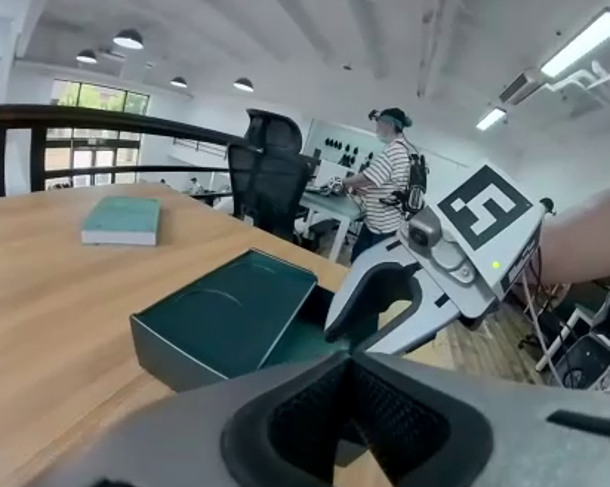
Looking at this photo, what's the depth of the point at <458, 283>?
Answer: Estimated at 14.1 centimeters.
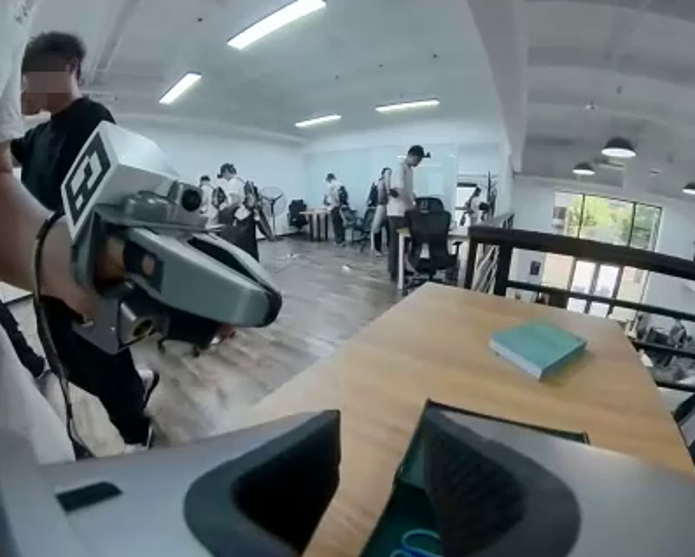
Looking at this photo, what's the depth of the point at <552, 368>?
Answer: Estimated at 48.3 centimeters.
